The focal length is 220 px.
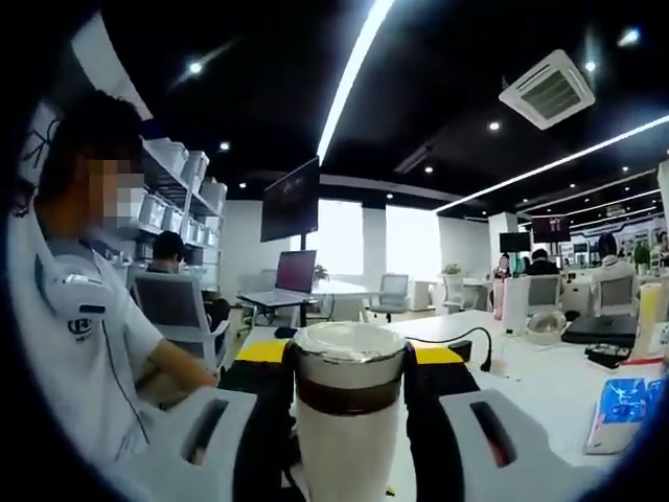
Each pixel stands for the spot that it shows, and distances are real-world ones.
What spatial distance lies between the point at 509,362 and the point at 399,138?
3.343m

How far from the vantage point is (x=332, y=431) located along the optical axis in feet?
0.266

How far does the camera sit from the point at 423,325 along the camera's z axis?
89.2cm

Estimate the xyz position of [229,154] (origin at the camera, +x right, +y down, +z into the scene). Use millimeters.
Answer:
(-2081, -1605, 3297)

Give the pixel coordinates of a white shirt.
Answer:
(73,345)

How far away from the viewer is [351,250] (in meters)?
4.877

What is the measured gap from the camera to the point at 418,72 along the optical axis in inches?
68.49

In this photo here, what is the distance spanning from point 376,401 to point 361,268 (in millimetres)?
4805

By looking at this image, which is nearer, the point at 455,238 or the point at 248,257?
the point at 248,257

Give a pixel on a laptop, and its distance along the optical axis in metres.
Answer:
(282, 282), 1.200 metres

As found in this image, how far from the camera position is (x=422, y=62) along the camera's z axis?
5.171ft

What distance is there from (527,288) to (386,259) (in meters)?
4.473

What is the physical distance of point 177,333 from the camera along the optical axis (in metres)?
0.799

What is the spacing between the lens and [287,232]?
110.3 centimetres

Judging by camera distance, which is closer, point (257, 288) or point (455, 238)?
point (257, 288)

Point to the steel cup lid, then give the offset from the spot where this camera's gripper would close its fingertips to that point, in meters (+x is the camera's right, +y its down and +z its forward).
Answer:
(348, 343), offset (-0.010, -0.008, -0.031)

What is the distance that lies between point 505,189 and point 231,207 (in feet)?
20.948

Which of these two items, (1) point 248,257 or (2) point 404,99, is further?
(1) point 248,257

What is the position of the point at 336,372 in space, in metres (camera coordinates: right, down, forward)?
(-0.004, 0.055, 0.083)

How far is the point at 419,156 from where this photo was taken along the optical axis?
3477 mm
